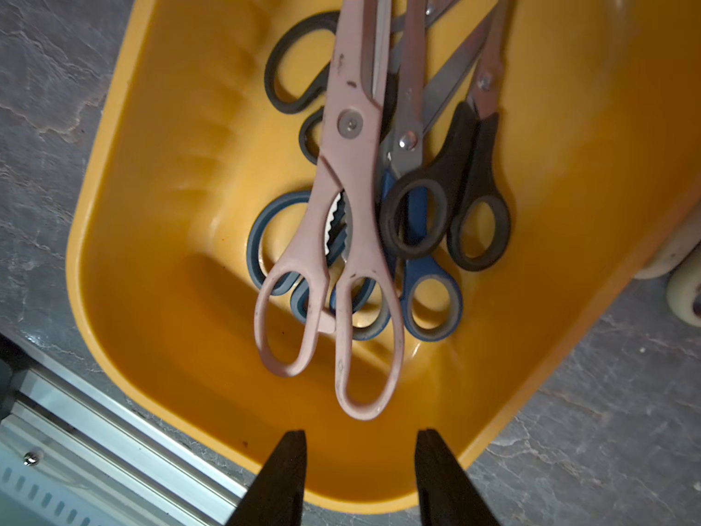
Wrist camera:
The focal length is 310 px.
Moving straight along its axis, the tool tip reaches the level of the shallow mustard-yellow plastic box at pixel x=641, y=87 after 0.075 meters.
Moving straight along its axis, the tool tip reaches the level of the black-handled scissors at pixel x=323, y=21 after 0.107 meters.
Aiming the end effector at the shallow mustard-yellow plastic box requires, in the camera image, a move up.
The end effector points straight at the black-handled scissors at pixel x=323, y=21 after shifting 0.016 meters left and 0.119 meters up.
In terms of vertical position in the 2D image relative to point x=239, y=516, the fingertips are further up.
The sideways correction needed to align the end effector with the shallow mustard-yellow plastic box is 0.108 meters right.
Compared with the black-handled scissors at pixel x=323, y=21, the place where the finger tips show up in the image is lower.
